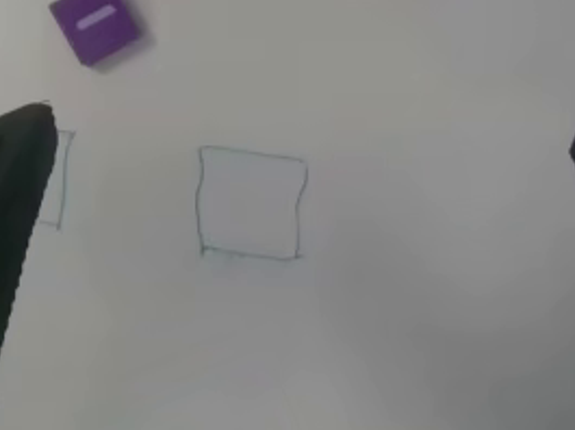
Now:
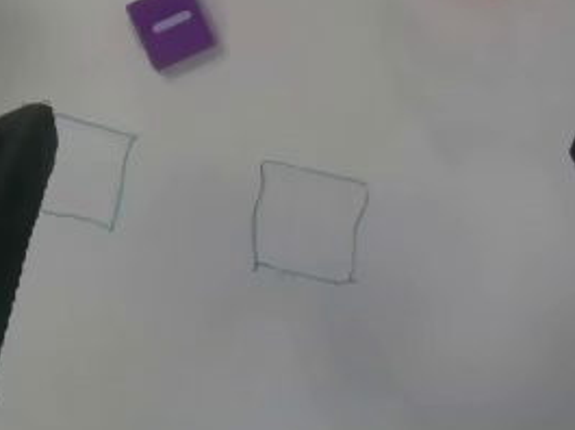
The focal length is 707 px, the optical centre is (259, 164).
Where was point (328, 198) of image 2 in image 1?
[268, 178]
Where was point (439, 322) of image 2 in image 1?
[386, 289]
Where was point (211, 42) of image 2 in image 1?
[138, 33]
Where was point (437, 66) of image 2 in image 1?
[367, 37]
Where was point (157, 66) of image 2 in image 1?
[86, 61]
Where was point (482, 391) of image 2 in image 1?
[433, 353]
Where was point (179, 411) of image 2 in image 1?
[140, 394]
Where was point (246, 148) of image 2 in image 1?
[183, 135]
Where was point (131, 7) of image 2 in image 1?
[53, 6]
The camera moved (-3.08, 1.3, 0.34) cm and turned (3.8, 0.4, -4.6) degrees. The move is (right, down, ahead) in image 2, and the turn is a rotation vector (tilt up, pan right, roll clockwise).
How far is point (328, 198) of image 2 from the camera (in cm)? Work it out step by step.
Same point in image 1: (268, 178)
Lens distortion: small
Corrected for the turn = (268, 178) rotated by (-3.8, -0.4, 4.6) degrees = (260, 225)
Shift in x = 260 - 328 = -68 px
Pixels from centre = 260 - 259 = 1 px
Depth = (focal length * move right - pixels from centre * move ahead) / shift = (707 * (-3.08) - 1 * 0.34) / (-68) = (-2177.56 - 0.34) / (-68) = -2177.9 / (-68) = 32.0 cm
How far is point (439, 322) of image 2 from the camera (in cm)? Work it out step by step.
Same point in image 1: (386, 289)
Lens distortion: small
Corrected for the turn = (386, 289) rotated by (-3.8, -0.4, 4.6) degrees = (370, 348)
Shift in x = 370 - 439 = -69 px
Pixels from centre = 370 - 259 = 111 px
Depth = (focal length * move right - pixels from centre * move ahead) / shift = (707 * (-3.08) - 111 * 0.34) / (-69) = (-2177.56 - 37.74) / (-69) = -2215.3 / (-69) = 32.1 cm
